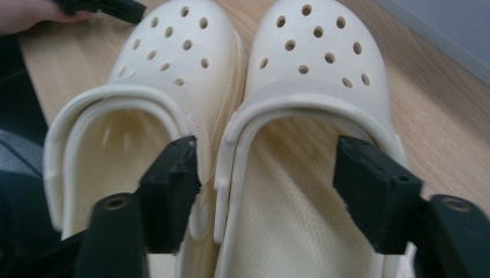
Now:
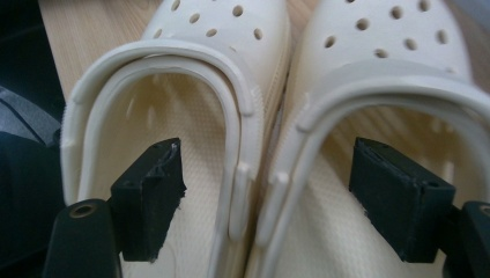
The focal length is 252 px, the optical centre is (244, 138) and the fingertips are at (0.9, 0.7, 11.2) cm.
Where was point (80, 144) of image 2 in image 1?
[60, 174]
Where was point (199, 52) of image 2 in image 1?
[142, 92]
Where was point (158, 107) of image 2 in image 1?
[133, 132]
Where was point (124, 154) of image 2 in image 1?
[104, 178]
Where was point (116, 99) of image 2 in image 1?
[86, 133]
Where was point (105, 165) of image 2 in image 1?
[85, 189]
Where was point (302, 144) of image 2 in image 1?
[233, 153]
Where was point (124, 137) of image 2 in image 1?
[102, 163]
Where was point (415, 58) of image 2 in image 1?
[333, 69]
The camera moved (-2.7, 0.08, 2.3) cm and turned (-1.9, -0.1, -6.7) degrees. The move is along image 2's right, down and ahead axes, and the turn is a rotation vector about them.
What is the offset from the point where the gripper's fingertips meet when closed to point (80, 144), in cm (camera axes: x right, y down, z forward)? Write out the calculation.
In image 1: (60, 174)
Lens distortion: small
With the camera's turn undone = (60, 174) rotated by (1.9, 0.1, 6.7) degrees = (59, 144)
Disparity in x = 59 - 80 = -21 px
Pixels from centre = 59 - 244 = -185 px
Depth = (focal length × move right - pixels from centre × move ahead) / disparity = (252 × (-2.7) - (-185) × 2.3) / (-21) = (-680.4 - (-425.5)) / (-21) = -254.9 / (-21) = 12.1 cm
Right of the camera = (x - centre x) × depth / focal length = (80 - 244) × 12.1 / 252 = -7.9 cm
Down from the camera = (y - centre y) × depth / focal length = (144 - 138) × 12.1 / 252 = 0.3 cm
Offset = (right, down, depth) - fingertips = (-7.9, 0.3, 12.1) - (0.9, 0.7, 11.2) = (-8.8, -0.4, 0.9) cm
Between the fingers? no
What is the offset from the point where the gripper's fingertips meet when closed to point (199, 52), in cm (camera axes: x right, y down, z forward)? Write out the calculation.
In image 1: (142, 92)
Lens distortion: small
With the camera's turn undone = (142, 92) rotated by (1.9, 0.1, 6.7) degrees = (148, 72)
Disparity in x = 148 - 199 = -51 px
Pixels from centre = 148 - 244 = -96 px
Depth = (focal length × move right - pixels from centre × move ahead) / disparity = (252 × (-2.7) - (-96) × 2.3) / (-51) = (-680.4 - (-220.8)) / (-51) = -459.6 / (-51) = 9.0 cm
Right of the camera = (x - centre x) × depth / focal length = (199 - 244) × 9.0 / 252 = -1.6 cm
Down from the camera = (y - centre y) × depth / focal length = (52 - 138) × 9.0 / 252 = -3.1 cm
Offset = (right, down, depth) - fingertips = (-1.6, -3.1, 9.0) - (0.9, 0.7, 11.2) = (-2.5, -3.8, -2.2) cm
Between the fingers? no
